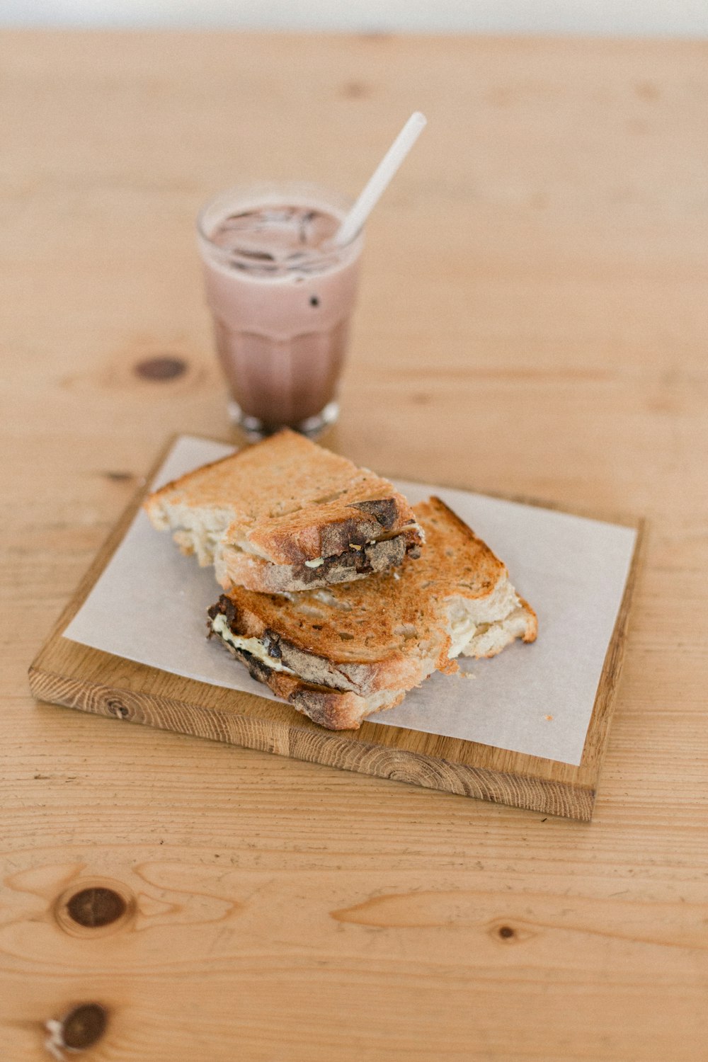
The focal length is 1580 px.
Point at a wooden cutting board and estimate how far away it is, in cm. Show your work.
Position in the image: (313, 741)
Endpoints: (33, 665), (602, 758)
Span in the image = sqrt((602 - 33)**2 + (758 - 665)**2) = 577 px
Physical span ~ 27.7 cm
Distance from the camera = focal length * physical span / span in the image = 1580 * 27.7 / 577 = 75.9 cm
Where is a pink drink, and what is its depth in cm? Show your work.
Position in the image: (280, 301)
Endpoints: (271, 185), (290, 425)
Span in the image = sqrt((290 - 271)**2 + (425 - 185)**2) = 241 px
Physical span ~ 14.0 cm
Distance from the camera = focal length * physical span / span in the image = 1580 * 14.0 / 241 = 91.8 cm
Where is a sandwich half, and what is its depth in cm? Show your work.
Position in the image: (377, 624)
Endpoints: (246, 666), (510, 586)
Span in the image = sqrt((510 - 246)**2 + (666 - 586)**2) = 276 px
Physical span ~ 13.7 cm
Distance from the camera = focal length * physical span / span in the image = 1580 * 13.7 / 276 = 78.4 cm
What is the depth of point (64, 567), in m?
0.866
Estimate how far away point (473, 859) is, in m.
0.724
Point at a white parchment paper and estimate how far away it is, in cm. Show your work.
Position in the image: (454, 707)
Endpoints: (89, 597), (607, 635)
Span in the image = sqrt((607 - 89)**2 + (635 - 597)**2) = 519 px
Physical span ~ 26.6 cm
Distance from the camera = focal length * physical span / span in the image = 1580 * 26.6 / 519 = 81.0 cm
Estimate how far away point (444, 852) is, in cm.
72.7
